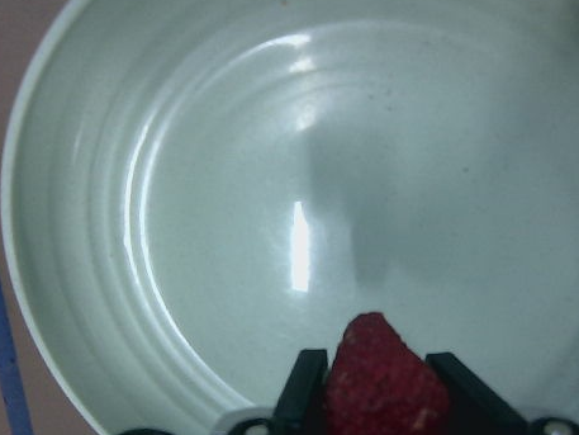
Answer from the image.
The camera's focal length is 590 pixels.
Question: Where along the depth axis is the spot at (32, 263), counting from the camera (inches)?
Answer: 7.2 in

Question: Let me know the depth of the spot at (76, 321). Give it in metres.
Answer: 0.194 m

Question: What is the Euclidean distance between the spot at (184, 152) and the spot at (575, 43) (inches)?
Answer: 4.2 in

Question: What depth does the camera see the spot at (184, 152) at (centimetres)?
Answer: 17.5 cm

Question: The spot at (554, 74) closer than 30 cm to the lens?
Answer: Yes

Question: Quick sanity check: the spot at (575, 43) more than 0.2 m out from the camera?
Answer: No

